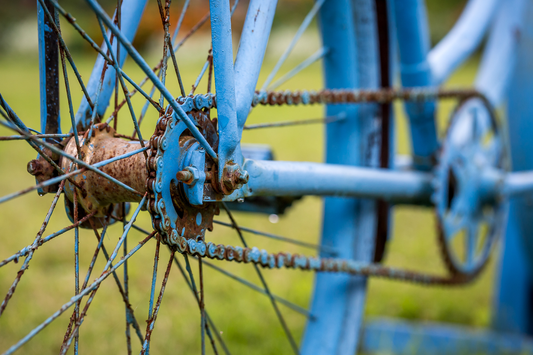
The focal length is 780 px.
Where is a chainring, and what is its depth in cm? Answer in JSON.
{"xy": [467, 188], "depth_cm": 69.8}
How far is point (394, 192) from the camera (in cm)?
63.1
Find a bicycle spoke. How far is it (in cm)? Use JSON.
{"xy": [123, 85], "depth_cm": 45.0}
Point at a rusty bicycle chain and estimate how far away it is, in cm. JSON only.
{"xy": [298, 257], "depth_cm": 55.1}
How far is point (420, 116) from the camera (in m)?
0.695
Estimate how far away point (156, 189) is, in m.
0.440
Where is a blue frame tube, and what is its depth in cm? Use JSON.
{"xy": [337, 181], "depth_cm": 55.4}
